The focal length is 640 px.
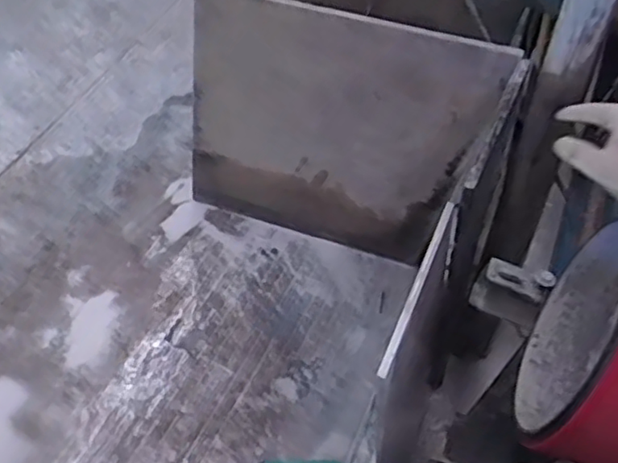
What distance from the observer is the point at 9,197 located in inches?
56.51

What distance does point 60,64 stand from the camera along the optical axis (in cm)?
175.2

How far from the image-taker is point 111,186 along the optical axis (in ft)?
5.057

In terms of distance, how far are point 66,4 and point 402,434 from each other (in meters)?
1.559

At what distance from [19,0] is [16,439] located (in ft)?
4.491

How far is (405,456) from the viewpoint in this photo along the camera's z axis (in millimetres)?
1331

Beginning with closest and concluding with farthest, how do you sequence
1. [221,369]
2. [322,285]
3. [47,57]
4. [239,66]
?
[239,66] → [221,369] → [322,285] → [47,57]

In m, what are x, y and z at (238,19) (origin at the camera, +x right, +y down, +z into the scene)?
(-0.125, -0.368, 1.098)

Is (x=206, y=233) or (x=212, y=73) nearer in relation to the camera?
(x=212, y=73)

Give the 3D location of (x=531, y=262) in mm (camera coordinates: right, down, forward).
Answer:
(564, 79, 1723)

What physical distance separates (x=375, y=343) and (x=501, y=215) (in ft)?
1.214

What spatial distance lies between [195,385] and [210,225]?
1.327 ft

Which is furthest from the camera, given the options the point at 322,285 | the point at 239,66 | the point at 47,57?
the point at 47,57

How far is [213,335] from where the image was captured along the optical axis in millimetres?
1343

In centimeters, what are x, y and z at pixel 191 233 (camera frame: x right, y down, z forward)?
(-28.1, 0.4, 148.7)

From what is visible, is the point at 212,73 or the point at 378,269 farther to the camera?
the point at 378,269

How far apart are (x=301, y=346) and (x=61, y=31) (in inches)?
46.87

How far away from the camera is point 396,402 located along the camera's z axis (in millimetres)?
1350

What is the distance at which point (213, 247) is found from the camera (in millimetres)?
1479

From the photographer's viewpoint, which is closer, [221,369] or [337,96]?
[337,96]

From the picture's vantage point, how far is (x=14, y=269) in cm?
135.3

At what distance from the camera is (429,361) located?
4.467 feet

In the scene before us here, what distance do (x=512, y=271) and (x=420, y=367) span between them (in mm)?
440
